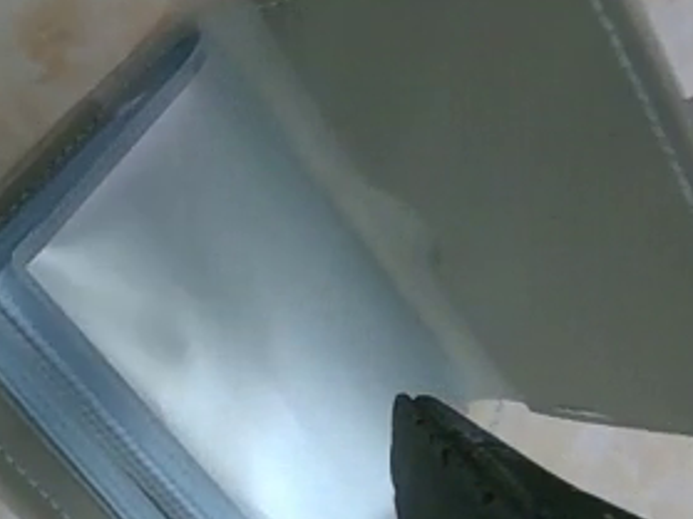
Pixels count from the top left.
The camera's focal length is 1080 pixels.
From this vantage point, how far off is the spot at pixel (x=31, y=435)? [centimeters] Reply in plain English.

17.6 centimeters, roughly.

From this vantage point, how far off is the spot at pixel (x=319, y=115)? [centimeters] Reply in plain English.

19.7 centimeters, roughly.

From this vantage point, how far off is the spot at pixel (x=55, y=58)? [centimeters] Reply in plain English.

18.1 centimeters, roughly.

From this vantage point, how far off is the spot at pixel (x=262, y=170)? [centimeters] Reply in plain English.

20.0 centimeters, roughly.

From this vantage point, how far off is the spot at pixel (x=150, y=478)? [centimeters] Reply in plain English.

18.8 centimeters, roughly.

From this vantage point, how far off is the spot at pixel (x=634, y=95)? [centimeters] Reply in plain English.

15.6 centimeters, roughly.

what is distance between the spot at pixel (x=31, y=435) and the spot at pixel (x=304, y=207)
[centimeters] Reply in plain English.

Approximately 6.7 centimeters.

